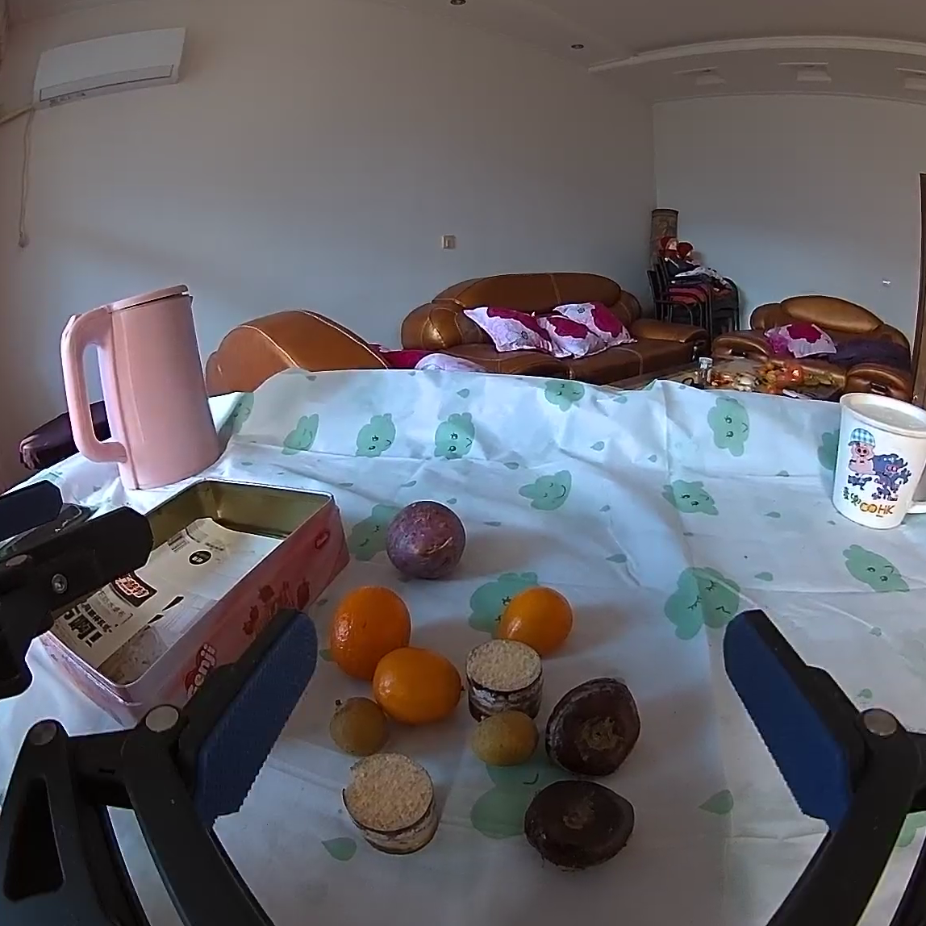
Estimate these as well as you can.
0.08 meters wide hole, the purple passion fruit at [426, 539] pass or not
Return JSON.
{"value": true}
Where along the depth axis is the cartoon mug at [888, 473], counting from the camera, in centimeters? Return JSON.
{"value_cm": 32.1}
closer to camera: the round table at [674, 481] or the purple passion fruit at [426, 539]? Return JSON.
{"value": "purple passion fruit"}
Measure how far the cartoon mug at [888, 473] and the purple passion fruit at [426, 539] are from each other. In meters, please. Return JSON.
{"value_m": 0.360}
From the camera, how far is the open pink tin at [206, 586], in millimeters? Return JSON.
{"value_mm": 293}
